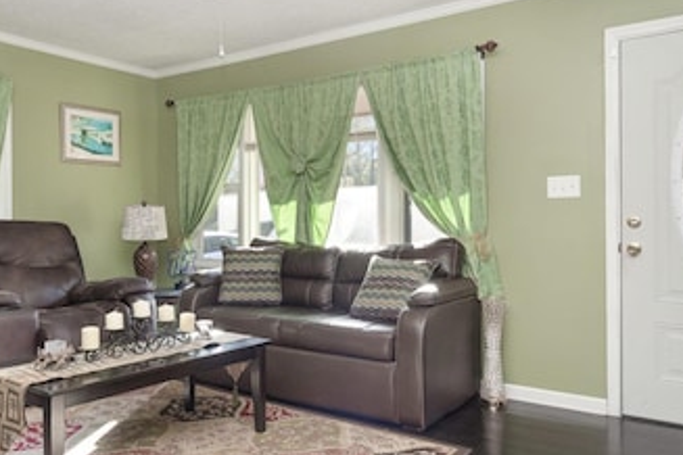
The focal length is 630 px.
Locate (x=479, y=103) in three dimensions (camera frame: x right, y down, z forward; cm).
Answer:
(85, -79, 408)

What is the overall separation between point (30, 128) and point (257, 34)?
1929 mm

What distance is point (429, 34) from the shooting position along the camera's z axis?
170 inches

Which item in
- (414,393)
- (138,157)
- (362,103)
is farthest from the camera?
(138,157)

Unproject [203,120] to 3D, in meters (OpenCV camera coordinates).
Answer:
(-1.20, -0.93, 5.33)

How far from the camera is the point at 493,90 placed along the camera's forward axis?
409 centimetres

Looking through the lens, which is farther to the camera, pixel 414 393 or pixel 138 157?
pixel 138 157

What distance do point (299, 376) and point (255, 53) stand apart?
276cm

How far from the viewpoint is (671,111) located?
3574 mm

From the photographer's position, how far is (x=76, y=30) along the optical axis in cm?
448

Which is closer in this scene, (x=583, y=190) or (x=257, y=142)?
(x=583, y=190)

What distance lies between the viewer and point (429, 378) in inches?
133

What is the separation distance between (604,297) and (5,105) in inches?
167

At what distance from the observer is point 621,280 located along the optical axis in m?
3.72

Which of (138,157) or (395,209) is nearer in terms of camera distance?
(395,209)

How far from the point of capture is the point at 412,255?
4136 millimetres

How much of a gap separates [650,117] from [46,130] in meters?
4.22

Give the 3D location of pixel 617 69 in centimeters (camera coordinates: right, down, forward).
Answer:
(153, -89, 370)

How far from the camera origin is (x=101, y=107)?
530 cm

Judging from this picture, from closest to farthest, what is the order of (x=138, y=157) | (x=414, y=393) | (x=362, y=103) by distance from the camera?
(x=414, y=393) → (x=362, y=103) → (x=138, y=157)

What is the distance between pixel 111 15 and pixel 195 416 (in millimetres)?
2720

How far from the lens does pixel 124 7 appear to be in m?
4.02

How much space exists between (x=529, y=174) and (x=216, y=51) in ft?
9.00
